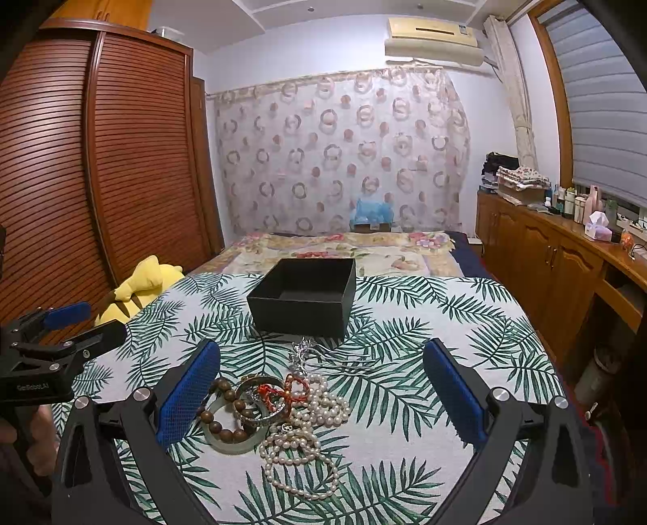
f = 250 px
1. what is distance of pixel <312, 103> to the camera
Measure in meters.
1.824 meters
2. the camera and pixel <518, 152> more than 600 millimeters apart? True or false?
true
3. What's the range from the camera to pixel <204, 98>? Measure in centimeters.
186.2 centimeters
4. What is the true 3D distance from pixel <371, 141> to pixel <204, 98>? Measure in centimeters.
173.2 centimeters
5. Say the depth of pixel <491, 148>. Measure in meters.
1.637 meters
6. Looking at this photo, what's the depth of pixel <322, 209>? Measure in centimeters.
222.0 centimeters
